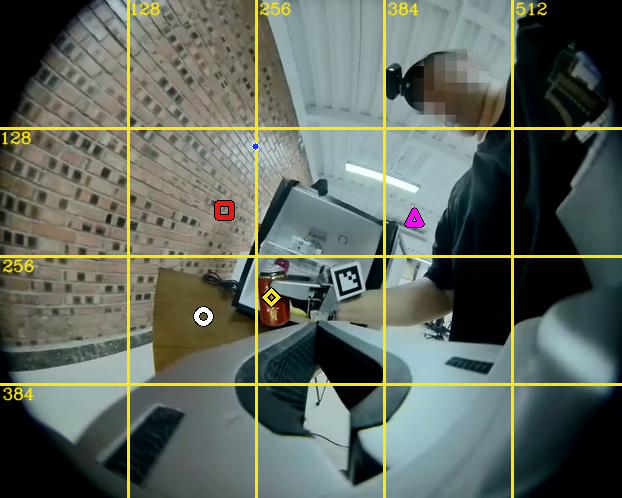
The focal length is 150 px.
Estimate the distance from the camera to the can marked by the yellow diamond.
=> The depth at the can marked by the yellow diamond is 278 mm.
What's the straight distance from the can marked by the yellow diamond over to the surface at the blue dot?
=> The Euclidean distance from the can marked by the yellow diamond to the surface at the blue dot measures 1341 mm.
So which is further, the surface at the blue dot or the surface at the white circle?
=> From the camera's viewpoint, the farther of the surface at the blue dot and the surface at the white circle is the surface at the blue dot.
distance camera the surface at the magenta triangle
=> The z-distance from the camera to the surface at the magenta triangle is 3162 mm.
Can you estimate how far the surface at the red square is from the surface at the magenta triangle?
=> From the surface at the magenta triangle to the surface at the red square it is 3862 mm.
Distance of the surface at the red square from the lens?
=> The distance between the camera and the surface at the red square comes out to 1074 mm.
